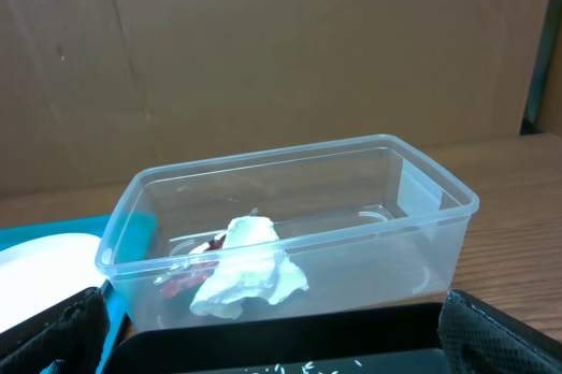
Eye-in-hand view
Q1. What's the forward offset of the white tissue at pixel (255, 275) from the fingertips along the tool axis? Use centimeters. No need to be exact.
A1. 16 centimeters forward.

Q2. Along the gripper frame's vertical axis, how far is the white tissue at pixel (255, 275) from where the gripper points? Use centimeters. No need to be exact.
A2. It's 12 centimeters down.

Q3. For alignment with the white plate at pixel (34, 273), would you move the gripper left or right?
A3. Confirmed: left.

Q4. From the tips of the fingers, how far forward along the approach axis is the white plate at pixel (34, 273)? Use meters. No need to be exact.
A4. It's 0.24 meters.

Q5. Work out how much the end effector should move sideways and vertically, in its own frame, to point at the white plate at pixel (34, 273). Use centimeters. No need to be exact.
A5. The gripper should go 27 centimeters left and 19 centimeters down.

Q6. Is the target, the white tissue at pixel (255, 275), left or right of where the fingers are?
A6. I'd say left.

